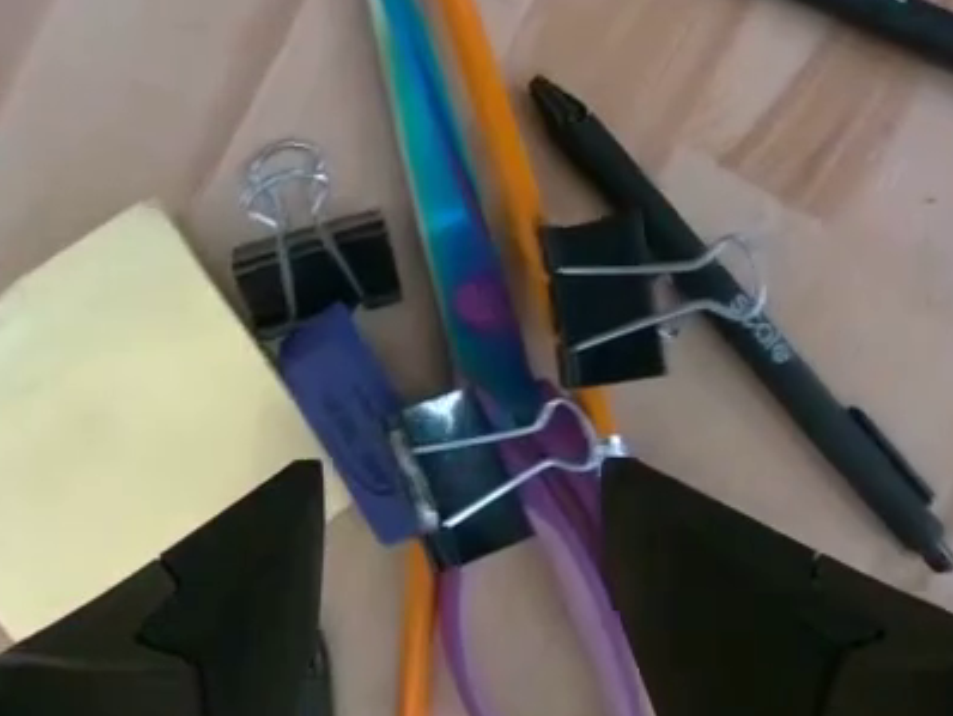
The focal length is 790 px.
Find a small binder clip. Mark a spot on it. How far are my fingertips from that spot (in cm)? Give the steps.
Where the fingertips would meet: pixel (480, 506), depth ≈ 10.9 cm
Small binder clip: pixel (322, 264), depth ≈ 16.6 cm
Ahead = object depth − fingertip depth = 16.6 − 10.9 = 5.7 cm
Right of the fingertips ≈ -2.8 cm
Down from the fingertips ≈ -4.2 cm
Total distance = √(ahead² + right² + down²) = √(5.7² + (-2.8)² + (-4.2)²) = 7.6 cm
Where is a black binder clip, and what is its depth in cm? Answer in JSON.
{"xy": [614, 331], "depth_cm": 15.6}
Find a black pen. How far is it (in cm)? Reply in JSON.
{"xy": [836, 427], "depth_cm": 17.8}
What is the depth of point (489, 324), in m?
0.168
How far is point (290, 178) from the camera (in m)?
0.170
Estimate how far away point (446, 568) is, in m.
0.176
